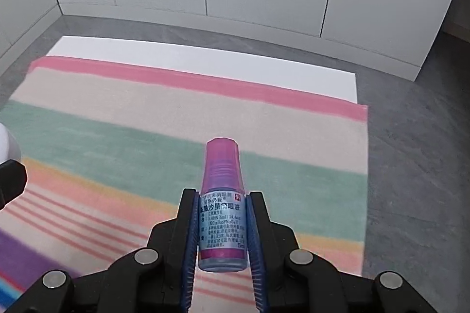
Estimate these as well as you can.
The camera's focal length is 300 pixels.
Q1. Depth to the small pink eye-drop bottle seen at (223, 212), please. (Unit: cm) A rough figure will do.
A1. about 11 cm

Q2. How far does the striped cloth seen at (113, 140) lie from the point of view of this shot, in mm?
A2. about 368 mm

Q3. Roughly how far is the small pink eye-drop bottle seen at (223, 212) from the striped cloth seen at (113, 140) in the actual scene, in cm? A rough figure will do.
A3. about 29 cm

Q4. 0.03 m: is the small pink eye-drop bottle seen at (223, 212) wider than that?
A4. nope

